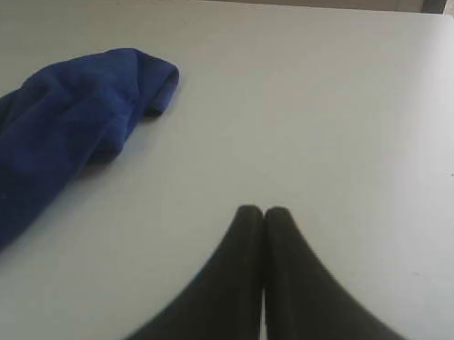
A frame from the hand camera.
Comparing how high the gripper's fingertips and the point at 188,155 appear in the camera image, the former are lower.
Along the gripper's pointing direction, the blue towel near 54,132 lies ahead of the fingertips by 20.8 cm.
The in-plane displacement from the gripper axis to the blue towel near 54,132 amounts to 14.9 cm left and 5.2 cm down.
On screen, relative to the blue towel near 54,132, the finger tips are lower.
